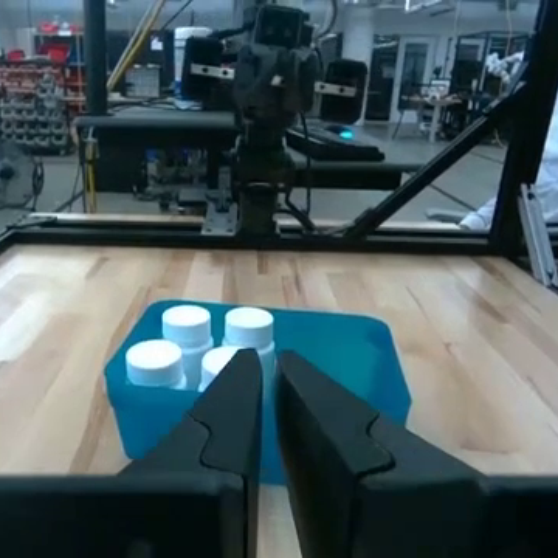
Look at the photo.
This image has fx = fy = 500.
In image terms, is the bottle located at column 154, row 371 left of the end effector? yes
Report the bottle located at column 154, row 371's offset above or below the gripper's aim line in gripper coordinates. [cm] 10.6 centimetres down
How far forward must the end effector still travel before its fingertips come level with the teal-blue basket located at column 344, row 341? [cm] approximately 27.0 centimetres
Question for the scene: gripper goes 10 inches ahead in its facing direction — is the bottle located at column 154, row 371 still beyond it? no
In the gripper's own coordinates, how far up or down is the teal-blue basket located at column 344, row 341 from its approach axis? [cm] 12.7 centimetres down
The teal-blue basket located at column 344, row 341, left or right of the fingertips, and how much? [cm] 8.8 centimetres right
